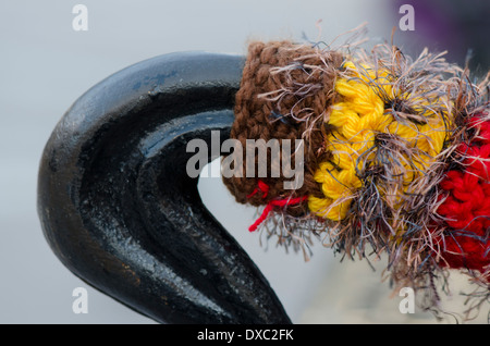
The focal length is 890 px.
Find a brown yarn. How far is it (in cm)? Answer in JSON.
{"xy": [284, 111], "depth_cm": 32.6}
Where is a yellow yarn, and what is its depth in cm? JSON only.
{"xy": [362, 139], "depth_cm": 32.6}
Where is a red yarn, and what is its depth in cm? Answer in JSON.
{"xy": [276, 205], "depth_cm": 33.8}
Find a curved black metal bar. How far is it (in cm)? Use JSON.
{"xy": [151, 194], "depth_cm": 34.1}
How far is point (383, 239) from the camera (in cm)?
33.2
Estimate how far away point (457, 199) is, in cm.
32.7
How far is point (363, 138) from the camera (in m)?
0.33
